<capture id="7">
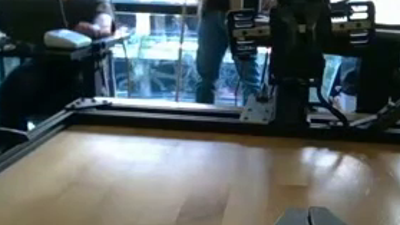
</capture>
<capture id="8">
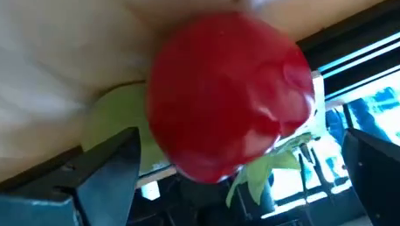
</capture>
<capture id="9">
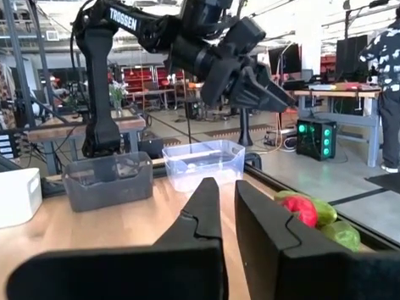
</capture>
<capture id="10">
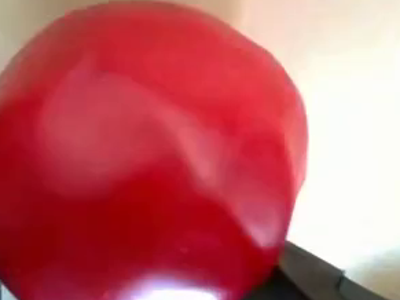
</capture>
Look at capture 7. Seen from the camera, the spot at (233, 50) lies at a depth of 0.60 m.
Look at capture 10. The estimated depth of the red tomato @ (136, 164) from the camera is 0.06 m.
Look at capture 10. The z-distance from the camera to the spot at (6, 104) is 0.07 m.
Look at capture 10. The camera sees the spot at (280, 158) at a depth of 0.07 m.
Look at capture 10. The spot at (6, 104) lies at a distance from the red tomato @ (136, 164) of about 0.02 m.
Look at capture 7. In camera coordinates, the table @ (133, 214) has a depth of 0.51 m.
